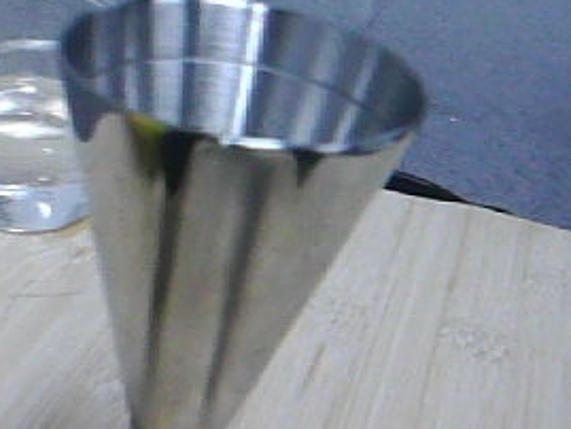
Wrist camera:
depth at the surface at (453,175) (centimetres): 43.6
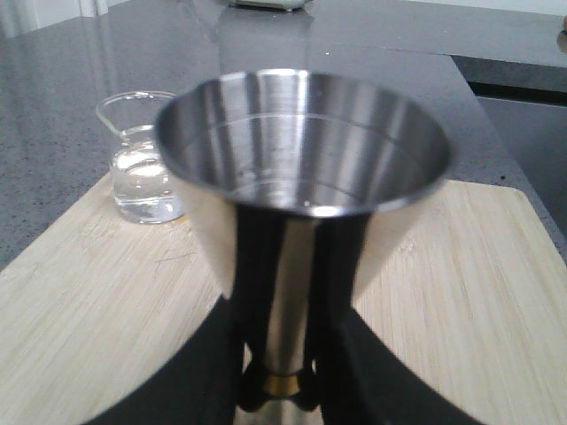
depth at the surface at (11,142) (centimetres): 35.3
